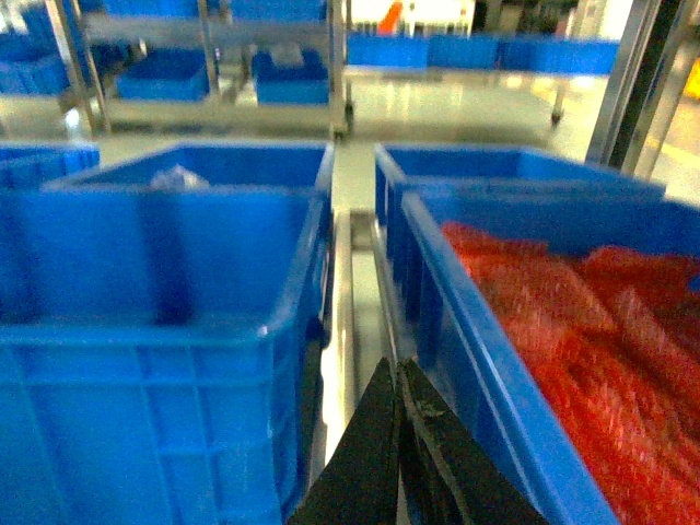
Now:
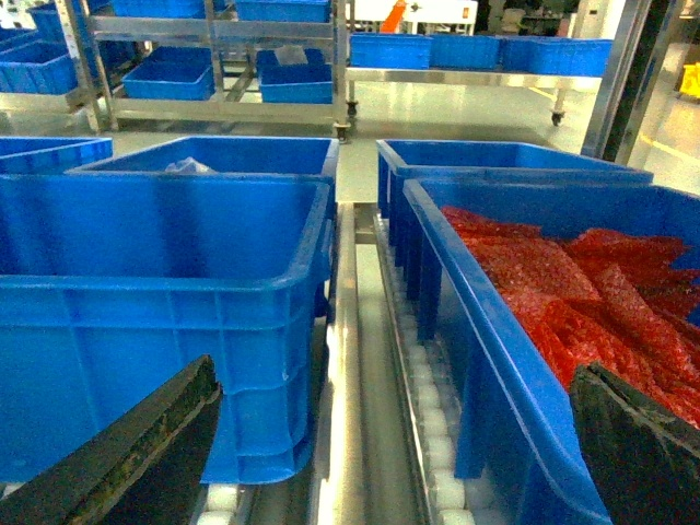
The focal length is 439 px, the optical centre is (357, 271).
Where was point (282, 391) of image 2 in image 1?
[267, 447]
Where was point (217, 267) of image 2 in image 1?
[205, 287]
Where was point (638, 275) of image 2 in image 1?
[654, 297]
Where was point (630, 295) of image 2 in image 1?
[648, 323]
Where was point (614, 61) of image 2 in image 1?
[621, 63]
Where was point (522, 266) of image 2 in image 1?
[529, 288]
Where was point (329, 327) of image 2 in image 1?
[323, 352]
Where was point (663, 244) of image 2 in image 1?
[678, 262]
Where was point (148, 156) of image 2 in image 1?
[133, 166]
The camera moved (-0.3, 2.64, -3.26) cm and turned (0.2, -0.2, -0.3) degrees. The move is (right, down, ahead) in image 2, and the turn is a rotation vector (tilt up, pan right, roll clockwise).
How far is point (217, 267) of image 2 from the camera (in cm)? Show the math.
Match in image 1: (205, 287)
Lens distortion: small
Without the rotation = (205, 287) rotated by (-0.2, 0.2, 0.3) degrees = (207, 288)
Shift in y = 288 - 267 = 21 px
Pixels from centre = 288 - 271 = 17 px
Depth = (focal length · move down - pixels from centre · move ahead) / shift = (439 · 2.64 - 17 · (-3.26)) / 21 = (1158.96 - (-55.42)) / 21 = 1214.38 / 21 = 57.8 cm
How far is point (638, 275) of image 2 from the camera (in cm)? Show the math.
Match in image 1: (654, 297)
Lens distortion: small
Without the rotation = (654, 297) rotated by (-0.2, 0.2, 0.3) degrees = (656, 300)
Shift in y = 300 - 275 = 25 px
Pixels from centre = 300 - 271 = 29 px
Depth = (focal length · move down - pixels from centre · move ahead) / shift = (439 · 2.64 - 29 · (-3.26)) / 25 = (1158.96 - (-94.54)) / 25 = 1253.5 / 25 = 50.1 cm
